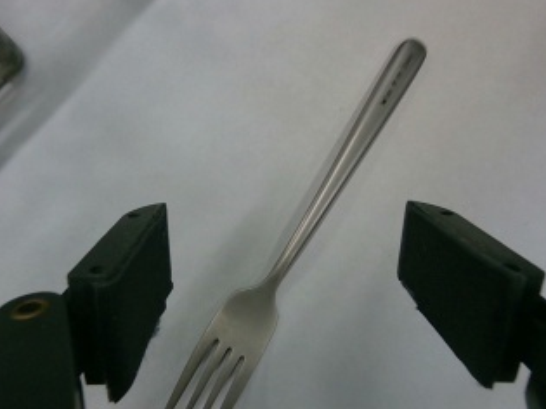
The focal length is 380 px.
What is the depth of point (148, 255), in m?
0.082
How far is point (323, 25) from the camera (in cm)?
17.3
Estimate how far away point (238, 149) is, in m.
0.161
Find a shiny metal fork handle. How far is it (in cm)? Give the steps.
Location: (408, 58)
Opposite edges: (267, 285), (418, 42)
Apparent size = sqrt((418 - 267)^2 + (285 - 42)^2) = 286 px
Actual size ≈ 13.0 cm
Depth = focal length * actual size / apparent size = 380 * 13.0 / 286 = 17.3 cm
